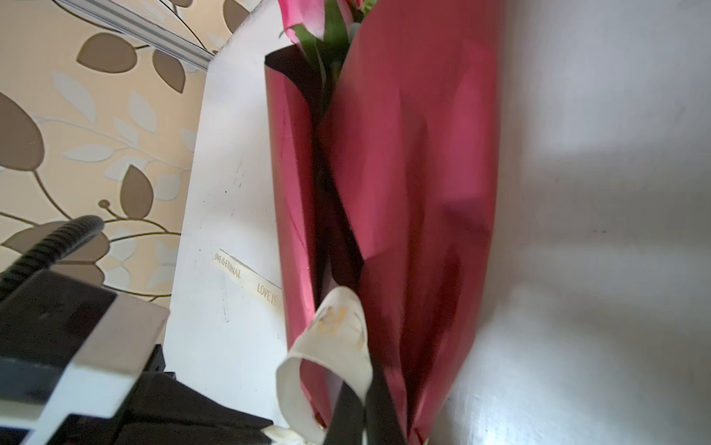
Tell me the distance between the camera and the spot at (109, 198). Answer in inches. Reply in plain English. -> The estimated depth of the spot at (109, 198) from the camera is 23 in.
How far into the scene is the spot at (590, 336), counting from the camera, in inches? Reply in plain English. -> In camera coordinates, the spot at (590, 336) has a depth of 4 in.
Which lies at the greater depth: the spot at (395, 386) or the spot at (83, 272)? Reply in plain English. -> Between the spot at (395, 386) and the spot at (83, 272), the object deeper in the scene is the spot at (83, 272).
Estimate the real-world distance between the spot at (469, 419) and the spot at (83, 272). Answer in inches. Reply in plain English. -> Between the spot at (469, 419) and the spot at (83, 272), the distance is 30 in.
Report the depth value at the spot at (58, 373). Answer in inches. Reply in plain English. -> Looking through the camera, the spot at (58, 373) is about 4 in away.
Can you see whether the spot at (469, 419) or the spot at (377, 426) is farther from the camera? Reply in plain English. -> Between the spot at (469, 419) and the spot at (377, 426), the one lying at greater depth is the spot at (469, 419).
